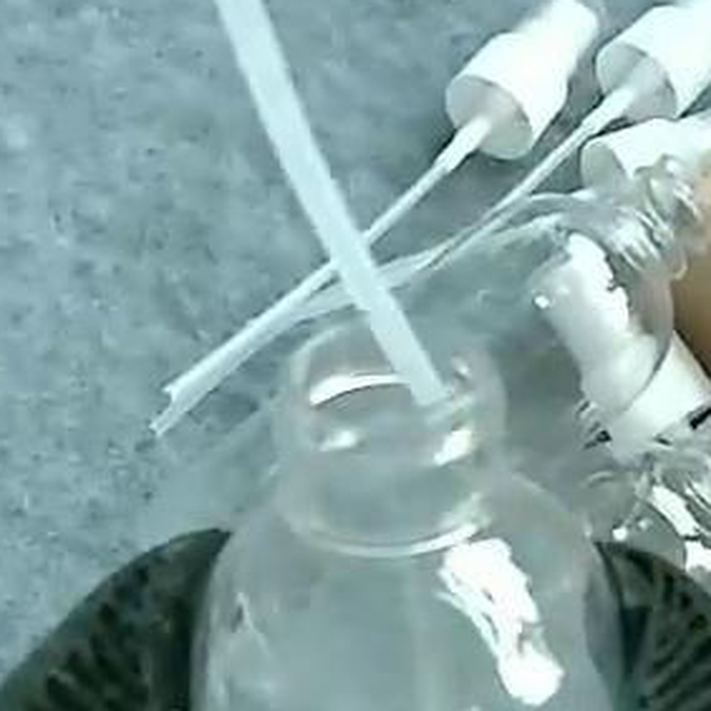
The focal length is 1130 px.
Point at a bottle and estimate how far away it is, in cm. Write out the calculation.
Position in the image: (407, 639)
Edges: (202, 639), (618, 639)
Span in pixels = 618 - 202 = 416 px
Actual span ≈ 4.2 cm
Distance from the camera = focal length × actual span / span in pixels = 1130 × 4.2 / 416 = 11.4 cm
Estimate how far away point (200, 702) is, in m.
0.113
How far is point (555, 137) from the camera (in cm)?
26.1
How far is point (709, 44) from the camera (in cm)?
25.4
